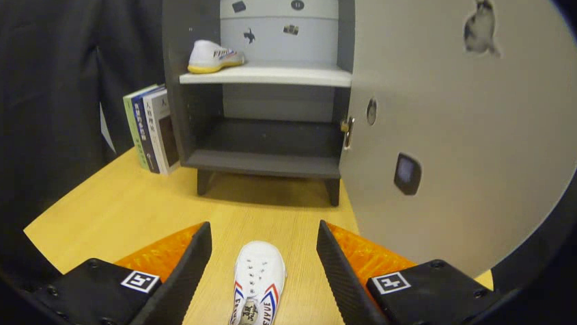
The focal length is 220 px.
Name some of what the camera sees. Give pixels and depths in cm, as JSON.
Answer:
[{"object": "wooden table", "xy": [122, 211], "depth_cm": 41.6}, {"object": "dark grey shoe cabinet", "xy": [265, 157], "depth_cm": 46.8}, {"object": "small white shoe", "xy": [257, 291], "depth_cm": 27.3}]

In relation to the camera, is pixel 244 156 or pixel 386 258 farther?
pixel 244 156

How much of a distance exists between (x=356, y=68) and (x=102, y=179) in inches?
29.29

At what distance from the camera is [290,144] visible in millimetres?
528

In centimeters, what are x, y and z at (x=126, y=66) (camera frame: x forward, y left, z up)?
(67.2, 67.6, 44.4)

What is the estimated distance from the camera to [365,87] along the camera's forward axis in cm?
29.3

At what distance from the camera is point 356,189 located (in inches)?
13.44

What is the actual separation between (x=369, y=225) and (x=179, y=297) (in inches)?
10.24

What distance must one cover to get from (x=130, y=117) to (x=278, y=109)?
43.3cm

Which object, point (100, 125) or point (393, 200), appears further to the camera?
point (100, 125)

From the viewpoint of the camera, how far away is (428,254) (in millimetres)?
146

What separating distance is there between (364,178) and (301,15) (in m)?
0.510

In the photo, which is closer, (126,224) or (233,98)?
(126,224)

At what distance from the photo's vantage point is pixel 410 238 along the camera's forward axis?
0.592ft

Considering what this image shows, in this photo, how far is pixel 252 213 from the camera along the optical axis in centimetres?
46.8

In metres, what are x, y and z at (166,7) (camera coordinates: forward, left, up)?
(0.248, 0.204, 0.295)

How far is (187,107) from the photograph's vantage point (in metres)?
0.414

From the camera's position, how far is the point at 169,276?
0.074 m
